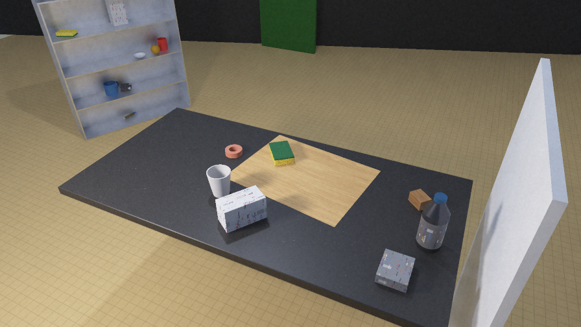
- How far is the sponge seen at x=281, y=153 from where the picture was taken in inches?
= 53.7
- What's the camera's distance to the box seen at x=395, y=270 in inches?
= 37.7
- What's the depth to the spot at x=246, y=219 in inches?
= 43.8
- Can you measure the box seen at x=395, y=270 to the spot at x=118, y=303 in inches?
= 49.9
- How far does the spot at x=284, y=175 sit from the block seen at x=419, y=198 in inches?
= 16.8
